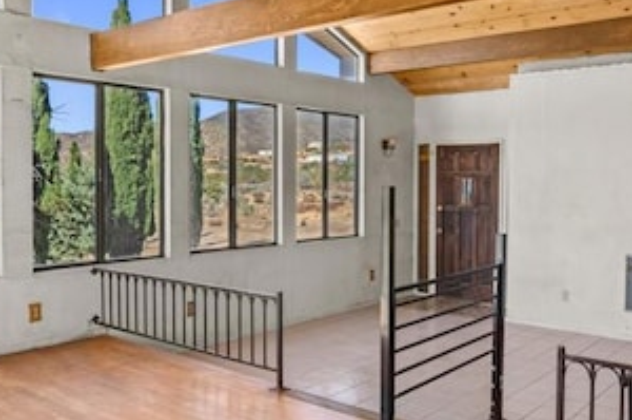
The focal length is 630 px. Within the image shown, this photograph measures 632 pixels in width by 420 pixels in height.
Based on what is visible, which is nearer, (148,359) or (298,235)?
(148,359)

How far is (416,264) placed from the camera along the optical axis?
8.62m

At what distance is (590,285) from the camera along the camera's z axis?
6.29 meters

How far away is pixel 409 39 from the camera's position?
7.01 meters

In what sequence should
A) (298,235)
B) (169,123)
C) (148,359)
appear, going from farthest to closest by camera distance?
(298,235), (169,123), (148,359)

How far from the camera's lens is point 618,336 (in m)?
6.11

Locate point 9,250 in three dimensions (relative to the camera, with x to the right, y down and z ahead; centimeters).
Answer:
(-230, 30, 504)

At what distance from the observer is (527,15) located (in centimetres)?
587

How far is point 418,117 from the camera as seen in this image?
8.54 metres

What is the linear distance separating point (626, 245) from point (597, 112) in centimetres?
137

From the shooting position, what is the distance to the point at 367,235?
7.94 m

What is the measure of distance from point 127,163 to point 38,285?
1.26m

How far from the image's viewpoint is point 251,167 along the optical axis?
6714 millimetres

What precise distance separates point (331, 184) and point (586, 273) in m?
3.04

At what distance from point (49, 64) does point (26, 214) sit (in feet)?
3.92

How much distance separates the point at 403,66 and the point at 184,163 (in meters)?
2.88

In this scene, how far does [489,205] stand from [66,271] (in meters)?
4.94

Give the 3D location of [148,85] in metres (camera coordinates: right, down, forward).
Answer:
(-1.47, -1.12, 5.79)

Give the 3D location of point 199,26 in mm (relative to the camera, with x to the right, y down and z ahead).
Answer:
(-806, -1296, 4528)

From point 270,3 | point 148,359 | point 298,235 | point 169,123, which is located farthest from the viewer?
point 298,235

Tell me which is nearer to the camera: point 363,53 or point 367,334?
point 367,334

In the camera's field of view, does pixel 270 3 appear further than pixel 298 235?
No

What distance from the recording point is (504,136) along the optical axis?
767 centimetres
